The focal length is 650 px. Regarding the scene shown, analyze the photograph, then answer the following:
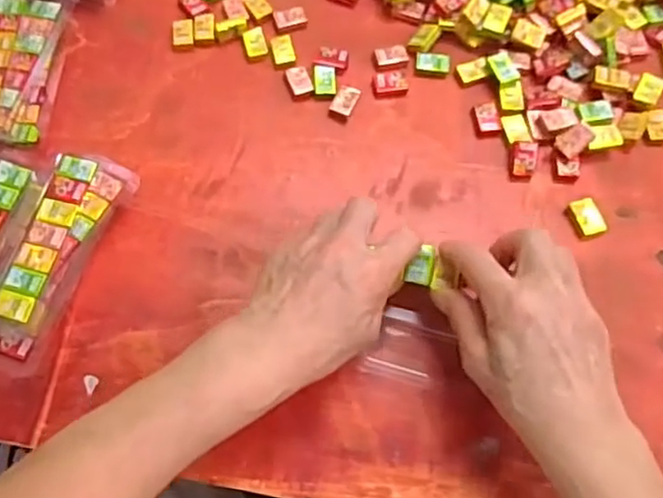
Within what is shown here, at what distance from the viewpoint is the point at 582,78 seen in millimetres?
527

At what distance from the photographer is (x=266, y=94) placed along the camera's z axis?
51.0 cm

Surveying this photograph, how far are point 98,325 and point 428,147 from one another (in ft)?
0.90

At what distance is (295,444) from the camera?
1.373ft

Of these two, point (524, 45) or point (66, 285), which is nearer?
point (66, 285)

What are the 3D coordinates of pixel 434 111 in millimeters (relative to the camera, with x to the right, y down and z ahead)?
(78, -108, 516)

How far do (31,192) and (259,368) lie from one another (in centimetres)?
22.6

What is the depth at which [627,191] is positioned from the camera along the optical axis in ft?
1.64

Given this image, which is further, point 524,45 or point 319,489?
point 524,45

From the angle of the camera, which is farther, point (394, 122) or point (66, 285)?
point (394, 122)

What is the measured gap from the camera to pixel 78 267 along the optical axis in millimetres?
437

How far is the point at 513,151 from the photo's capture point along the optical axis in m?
0.50

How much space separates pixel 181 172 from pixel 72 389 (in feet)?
0.57

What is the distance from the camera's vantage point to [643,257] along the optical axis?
18.92 inches

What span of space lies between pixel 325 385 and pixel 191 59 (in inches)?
11.14

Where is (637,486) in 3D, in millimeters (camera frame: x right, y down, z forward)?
(149, 117, 347)

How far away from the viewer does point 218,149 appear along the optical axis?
19.34 inches

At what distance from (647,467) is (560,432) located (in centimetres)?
4.7

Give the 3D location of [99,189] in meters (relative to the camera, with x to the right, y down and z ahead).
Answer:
(-0.163, -0.042, 0.438)

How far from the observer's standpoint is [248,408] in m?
0.34

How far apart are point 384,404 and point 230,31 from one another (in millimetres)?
315
